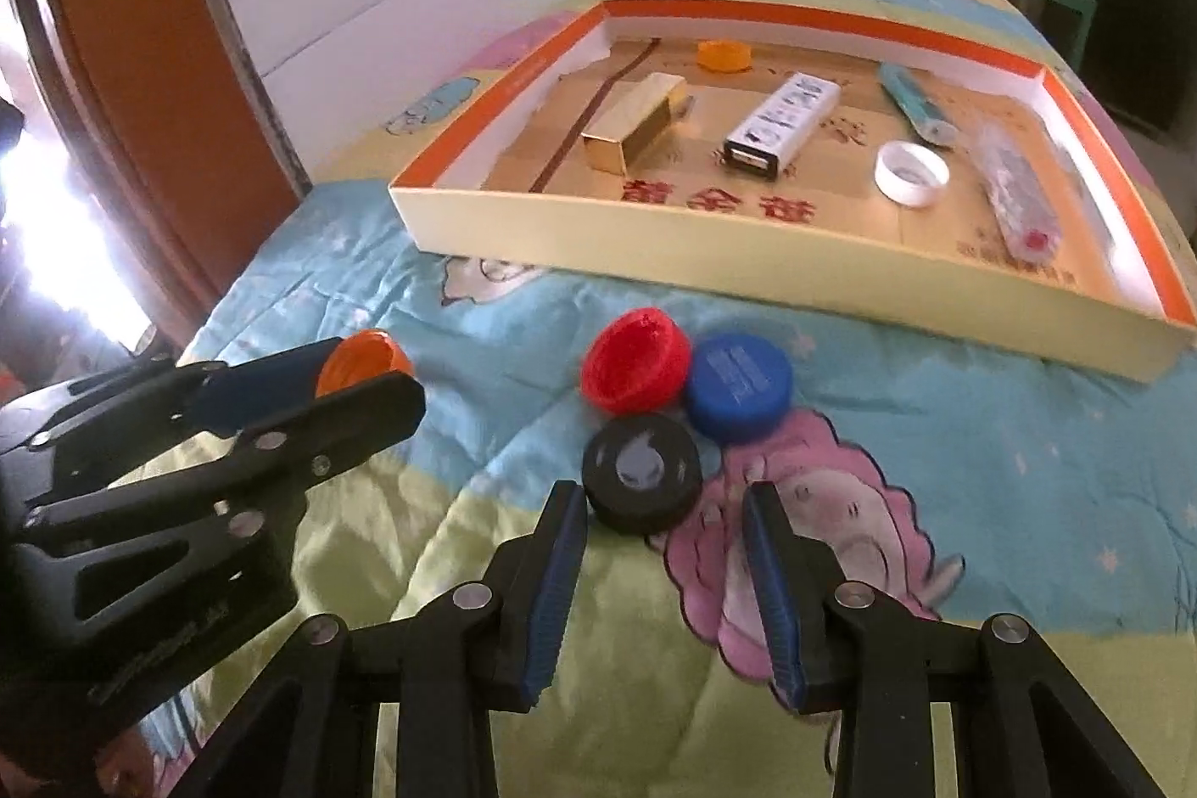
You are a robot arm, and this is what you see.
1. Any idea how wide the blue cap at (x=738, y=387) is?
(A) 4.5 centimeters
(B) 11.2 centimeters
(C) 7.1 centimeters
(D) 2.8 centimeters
(D)
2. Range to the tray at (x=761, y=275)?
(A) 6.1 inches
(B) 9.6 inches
(A)
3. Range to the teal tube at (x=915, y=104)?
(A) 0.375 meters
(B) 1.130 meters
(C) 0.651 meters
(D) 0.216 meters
(D)
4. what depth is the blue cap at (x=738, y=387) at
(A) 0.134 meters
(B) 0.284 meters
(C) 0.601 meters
(A)
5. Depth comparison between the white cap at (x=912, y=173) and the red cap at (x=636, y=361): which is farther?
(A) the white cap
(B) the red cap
(A)
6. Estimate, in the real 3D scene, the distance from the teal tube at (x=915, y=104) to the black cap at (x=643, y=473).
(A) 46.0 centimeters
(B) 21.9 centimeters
(B)
